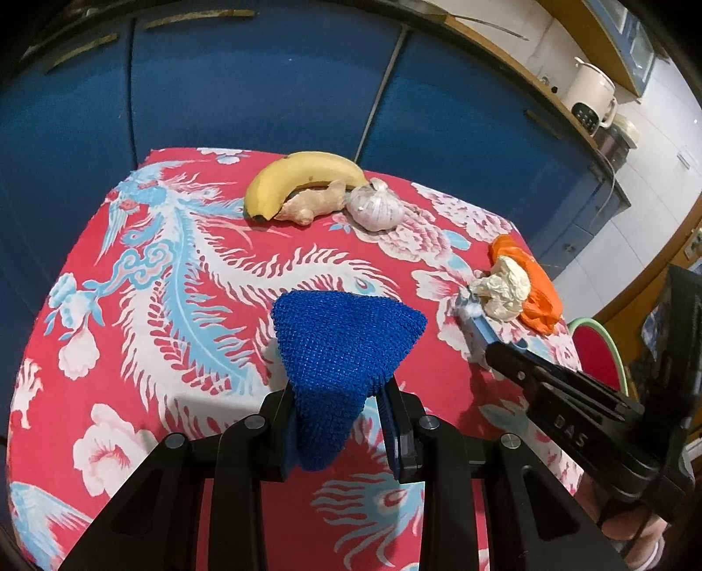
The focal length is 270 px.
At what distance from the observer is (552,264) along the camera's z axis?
944 millimetres

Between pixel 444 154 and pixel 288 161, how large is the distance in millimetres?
351

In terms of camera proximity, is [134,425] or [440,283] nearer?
[134,425]

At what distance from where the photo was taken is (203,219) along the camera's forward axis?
20.6 cm

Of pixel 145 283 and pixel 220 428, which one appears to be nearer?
pixel 220 428

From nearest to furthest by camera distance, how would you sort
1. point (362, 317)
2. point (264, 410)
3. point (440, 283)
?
point (264, 410) < point (362, 317) < point (440, 283)

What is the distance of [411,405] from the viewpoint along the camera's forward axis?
0.088m

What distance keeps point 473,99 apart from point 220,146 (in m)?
0.433

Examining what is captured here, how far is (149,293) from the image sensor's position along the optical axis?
0.505 ft

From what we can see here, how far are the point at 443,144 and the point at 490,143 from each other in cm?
11.6

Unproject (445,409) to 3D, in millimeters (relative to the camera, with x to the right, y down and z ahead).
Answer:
(68, 74, 165)

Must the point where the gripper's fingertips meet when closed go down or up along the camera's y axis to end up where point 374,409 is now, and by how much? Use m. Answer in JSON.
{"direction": "down", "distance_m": 0.031}

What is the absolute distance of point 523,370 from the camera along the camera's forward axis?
13.5 cm

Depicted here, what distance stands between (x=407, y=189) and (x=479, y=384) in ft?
0.842

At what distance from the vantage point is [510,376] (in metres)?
0.148

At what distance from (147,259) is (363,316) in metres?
0.176

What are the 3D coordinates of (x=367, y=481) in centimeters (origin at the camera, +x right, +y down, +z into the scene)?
(1.2, 10.1, 12.7)

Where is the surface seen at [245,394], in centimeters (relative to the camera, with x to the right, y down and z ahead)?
(-5.6, 5.3, 13.9)

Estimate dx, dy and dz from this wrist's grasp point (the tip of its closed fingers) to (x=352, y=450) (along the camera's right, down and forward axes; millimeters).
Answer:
(4, 50, 6)

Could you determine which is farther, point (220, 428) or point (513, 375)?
point (513, 375)

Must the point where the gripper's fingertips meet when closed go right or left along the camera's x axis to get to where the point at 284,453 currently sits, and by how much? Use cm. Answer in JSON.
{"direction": "left", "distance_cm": 1.7}

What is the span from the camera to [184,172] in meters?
0.241

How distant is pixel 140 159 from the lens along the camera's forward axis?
0.967 feet

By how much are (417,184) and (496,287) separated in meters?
0.201

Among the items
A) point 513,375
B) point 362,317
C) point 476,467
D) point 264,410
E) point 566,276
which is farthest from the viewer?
point 566,276

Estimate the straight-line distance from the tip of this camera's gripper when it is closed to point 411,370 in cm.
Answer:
6.6

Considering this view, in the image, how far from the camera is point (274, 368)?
15.3 centimetres
